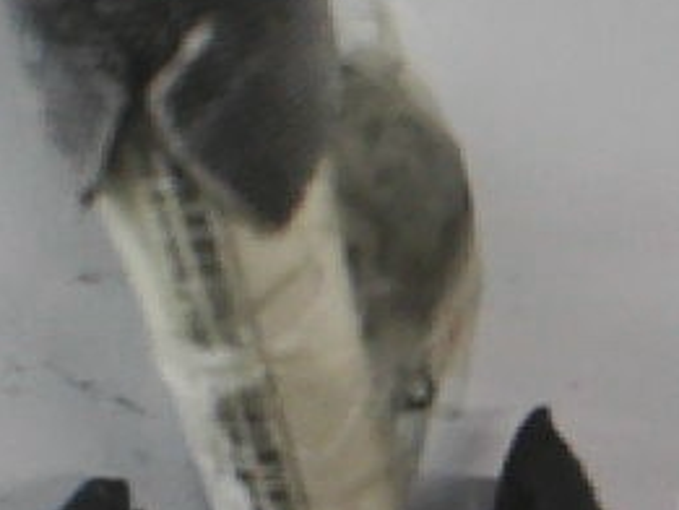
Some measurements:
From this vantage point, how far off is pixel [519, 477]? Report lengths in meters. 0.114
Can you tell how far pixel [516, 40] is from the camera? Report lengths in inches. 4.1
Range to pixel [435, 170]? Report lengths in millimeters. 103
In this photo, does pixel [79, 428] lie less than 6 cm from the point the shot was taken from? No.
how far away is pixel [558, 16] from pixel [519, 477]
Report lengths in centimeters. 4.1
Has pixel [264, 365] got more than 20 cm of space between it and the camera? No.
